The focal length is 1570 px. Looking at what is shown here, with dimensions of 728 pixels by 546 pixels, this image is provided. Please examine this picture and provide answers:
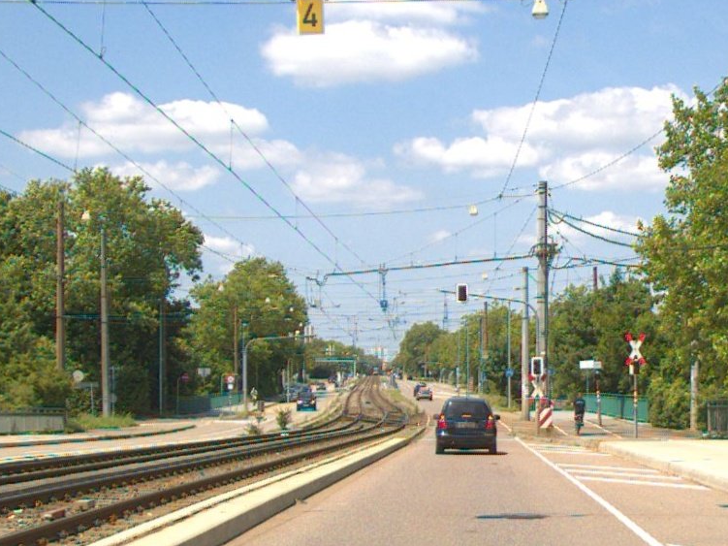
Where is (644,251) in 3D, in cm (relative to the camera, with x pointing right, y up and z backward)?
(927, 69, -5141)

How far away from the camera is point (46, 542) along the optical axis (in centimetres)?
1391

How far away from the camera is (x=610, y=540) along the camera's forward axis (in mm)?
15518

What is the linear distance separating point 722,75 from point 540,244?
1873 centimetres

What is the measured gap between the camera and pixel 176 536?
45.2 ft

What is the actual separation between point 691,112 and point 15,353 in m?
42.7

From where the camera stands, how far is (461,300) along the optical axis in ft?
216

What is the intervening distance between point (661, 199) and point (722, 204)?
10.1 ft

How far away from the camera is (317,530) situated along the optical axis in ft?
54.5

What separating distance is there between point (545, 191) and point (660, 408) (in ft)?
44.1

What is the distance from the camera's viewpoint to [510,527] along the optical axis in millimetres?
17203

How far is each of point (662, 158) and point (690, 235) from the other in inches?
182

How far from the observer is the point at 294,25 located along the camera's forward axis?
1754cm

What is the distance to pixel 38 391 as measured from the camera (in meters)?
81.3

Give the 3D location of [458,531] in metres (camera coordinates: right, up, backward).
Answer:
(0.99, -2.62, -16.51)

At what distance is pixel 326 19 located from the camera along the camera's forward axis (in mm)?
17582

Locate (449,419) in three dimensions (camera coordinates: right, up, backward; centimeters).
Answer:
(237, -391, -4381)
